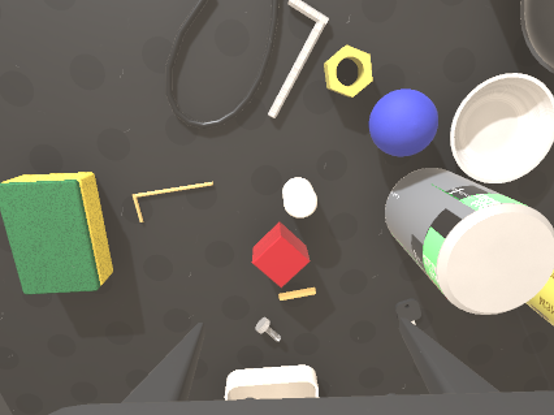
**Question:** Which direction along each gripper axis, and how far, to get the fingertips on the hex key at (303, 53)? Answer in cm.
**Answer:** right by 1.2; up by 11.7; forward by 16.8

**Question:** Find which of the can at (472, 240) and the cylinder at (299, 198) is closer to the robot's fingertips.
**Answer:** can

**Question:** how far sideways is the block at (280, 255) from the tool tip
Answer in cm.
**Answer:** left by 0.7

**Question:** The nut, relative to the gripper: left side or right side?
**Answer:** right

**Question:** how far forward along the gripper's pointing direction is the nut relative to the finger tips
Answer in cm. Number only.
**Answer:** 16.1

**Question:** What's the distance between the gripper's fingertips and the hex key at (163, 191)? Answer in cm. Number only.
**Answer:** 19.8

**Question:** How far above or below the gripper's pointing line does point (230, 341) sit in the in-hand camera? Answer in cm.
**Answer:** down by 14.2

